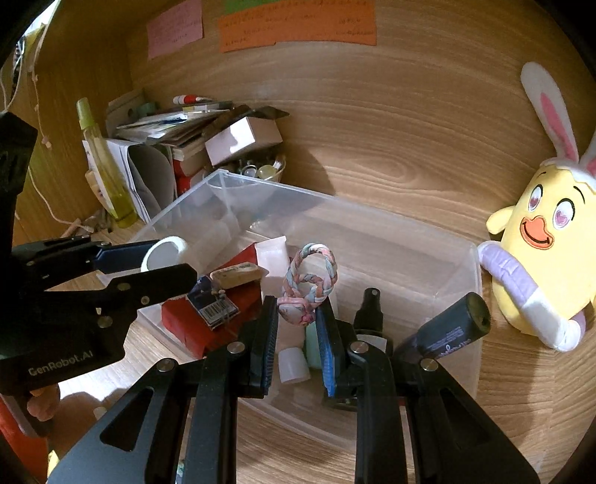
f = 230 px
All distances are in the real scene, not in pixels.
The estimated distance from point 455,341 to point 403,376 is 6 centimetres.
Point 327,68 has a depth from the camera of 20 centimetres.
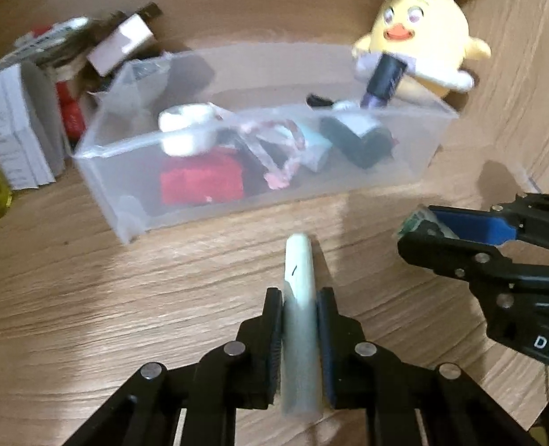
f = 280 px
The estimated distance from point 493,145 to point 263,405 is 42 centimetres.
Point 407,195 has a depth from the camera of 21 centimetres.
